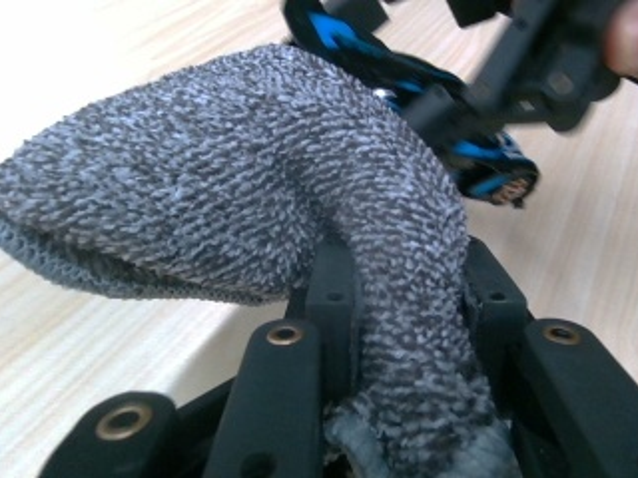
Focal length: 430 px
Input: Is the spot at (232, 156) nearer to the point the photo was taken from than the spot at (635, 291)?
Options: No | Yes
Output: Yes
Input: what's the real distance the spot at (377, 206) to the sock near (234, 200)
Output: 3cm
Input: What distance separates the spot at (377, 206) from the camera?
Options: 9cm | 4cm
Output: 9cm
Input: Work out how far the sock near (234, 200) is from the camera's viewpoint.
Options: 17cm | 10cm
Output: 10cm
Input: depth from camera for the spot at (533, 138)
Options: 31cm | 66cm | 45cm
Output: 31cm
